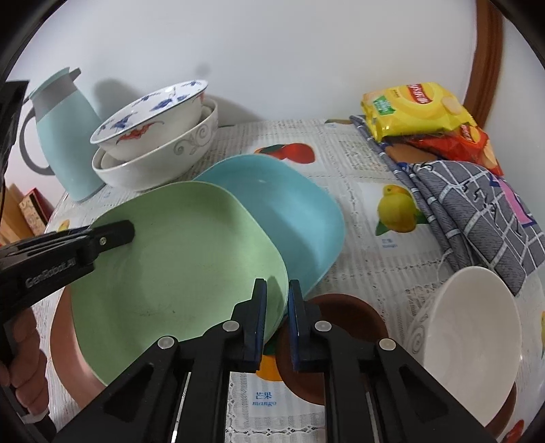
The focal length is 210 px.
Input: If you stretched a string from the spot at (135,349) straight to the spot at (167,310), how long would it be?
Output: Just about 4.4 centimeters.
Input: What's the depth to the spot at (135,349)?
Output: It's about 11.4 centimeters away.
Input: Report the depth value at the spot at (243,69).
Output: The camera is 26.7 centimeters from the spot at (243,69).
Input: How far into the scene is the spot at (383,209), counting from the camera?
Output: It's 20.1 centimeters away.
Input: Would the spot at (167,310) be more than 30 centimeters from the camera in this shot? (Y/N)
Output: N
